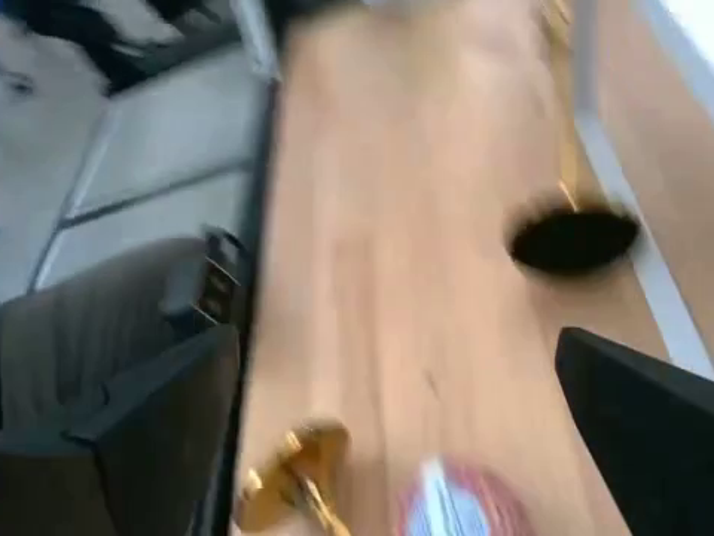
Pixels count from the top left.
Depth of the point at (530, 122) from the viewer?
[A] 39.1 inches
[B] 14.0 inches
[C] 23.4 inches
Answer: B
how far away is the point at (500, 505) from the camera in this shot
[A] 4.9 inches
[B] 7.4 inches
[C] 11.1 inches
Answer: B
Depth-wise, which is further back, the point at (290, 328) or the point at (76, 185)?
[A] the point at (290, 328)
[B] the point at (76, 185)
Answer: B
how about the point at (406, 425), is it farther than 20 inches from the camera
[A] Yes
[B] No
Answer: B
Please report the distance between the lens and the point at (247, 495).
[A] 16.8 inches
[B] 3.8 inches
[C] 8.0 inches
[D] 35.6 inches
Answer: C
I'm wondering how far the point at (247, 495) is from the point at (406, 425).
[A] 2.0 inches
[B] 3.7 inches
[C] 6.8 inches
Answer: B
